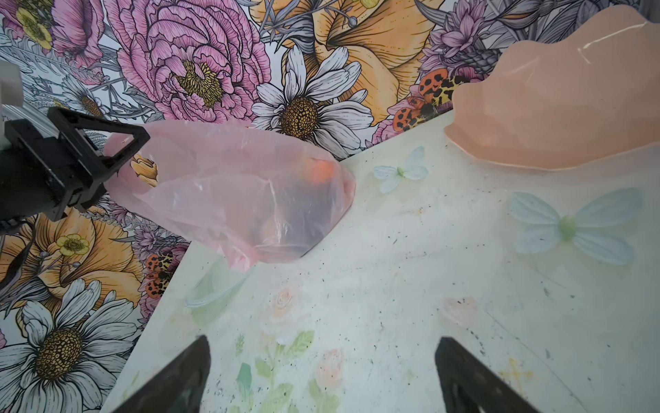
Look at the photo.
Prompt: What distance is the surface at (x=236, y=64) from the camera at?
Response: Around 474 mm

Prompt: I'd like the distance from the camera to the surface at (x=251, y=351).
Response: Around 398 mm

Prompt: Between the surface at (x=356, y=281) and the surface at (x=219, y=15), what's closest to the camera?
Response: The surface at (x=356, y=281)

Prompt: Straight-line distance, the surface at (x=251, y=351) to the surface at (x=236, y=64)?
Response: Around 516 mm

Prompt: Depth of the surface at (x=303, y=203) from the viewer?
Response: Around 416 mm

